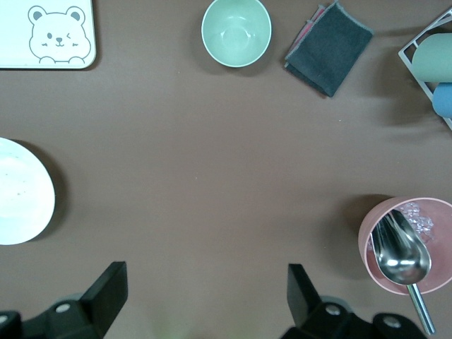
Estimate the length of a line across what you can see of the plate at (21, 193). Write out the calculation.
Physical size ≈ 19.0 cm
Edge pixels: (27, 150), (27, 241)
Size in pixels = 241 − 150 = 91 px
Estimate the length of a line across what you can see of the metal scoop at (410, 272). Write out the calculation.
Physical size ≈ 8.1 cm
Edge pixels: (396, 283), (431, 258)
Size in pixels = √((431 − 396)² + (283 − 258)²) = 43 px
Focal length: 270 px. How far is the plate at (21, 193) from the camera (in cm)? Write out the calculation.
Distance from the camera = focal length × physical size / size in pixels = 270 × 19.0 / 91 = 56.4 cm
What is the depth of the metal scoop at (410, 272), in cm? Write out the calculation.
Distance from the camera = focal length × physical size / size in pixels = 270 × 8.1 / 43 = 50.9 cm
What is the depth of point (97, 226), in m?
0.59
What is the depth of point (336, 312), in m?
0.10
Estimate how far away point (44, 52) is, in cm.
51.9
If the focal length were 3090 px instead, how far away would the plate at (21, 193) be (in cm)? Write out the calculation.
Distance from the camera = focal length × physical size / size in pixels = 3090 × 19.0 / 91 = 645.2 cm
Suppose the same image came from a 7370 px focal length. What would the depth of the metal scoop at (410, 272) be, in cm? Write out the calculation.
Distance from the camera = focal length × physical size / size in pixels = 7370 × 8.1 / 43 = 1388.3 cm
